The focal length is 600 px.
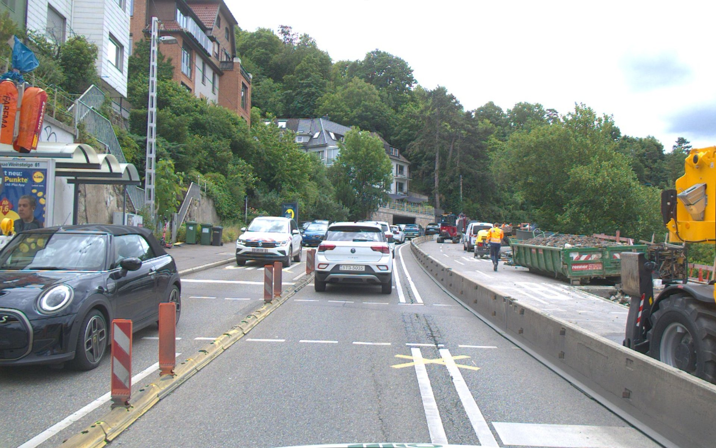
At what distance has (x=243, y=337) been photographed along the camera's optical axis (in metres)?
8.00

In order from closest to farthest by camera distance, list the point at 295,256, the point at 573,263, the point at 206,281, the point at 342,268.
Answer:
1. the point at 342,268
2. the point at 206,281
3. the point at 573,263
4. the point at 295,256

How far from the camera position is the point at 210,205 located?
3758cm

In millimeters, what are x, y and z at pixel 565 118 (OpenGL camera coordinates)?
(13697, 6583, -40956)

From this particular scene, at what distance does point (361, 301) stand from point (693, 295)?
7.71m

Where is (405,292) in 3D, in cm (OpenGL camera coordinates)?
(96, -159, -1397)

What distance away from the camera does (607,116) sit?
3983 cm

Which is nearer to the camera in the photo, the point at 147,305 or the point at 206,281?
the point at 147,305

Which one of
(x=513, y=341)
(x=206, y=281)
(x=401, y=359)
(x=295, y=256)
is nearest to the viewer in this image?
(x=401, y=359)

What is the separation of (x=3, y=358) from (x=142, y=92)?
3914 centimetres

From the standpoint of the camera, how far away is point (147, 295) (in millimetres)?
7613

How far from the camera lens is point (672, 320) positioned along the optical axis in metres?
5.47

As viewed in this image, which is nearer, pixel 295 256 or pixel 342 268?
pixel 342 268

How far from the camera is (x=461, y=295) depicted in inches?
507

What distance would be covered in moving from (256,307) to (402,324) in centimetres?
300

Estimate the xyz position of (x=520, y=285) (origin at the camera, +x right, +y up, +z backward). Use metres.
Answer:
(4.37, -1.72, -16.87)

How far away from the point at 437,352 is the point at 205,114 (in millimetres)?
40414

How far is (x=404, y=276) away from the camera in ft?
60.2

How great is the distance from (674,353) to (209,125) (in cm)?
4186

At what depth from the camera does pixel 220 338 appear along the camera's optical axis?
7.90 metres

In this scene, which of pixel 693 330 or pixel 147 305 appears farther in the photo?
pixel 147 305

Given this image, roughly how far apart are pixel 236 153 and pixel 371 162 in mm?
29580

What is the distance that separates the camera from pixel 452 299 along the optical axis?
512 inches
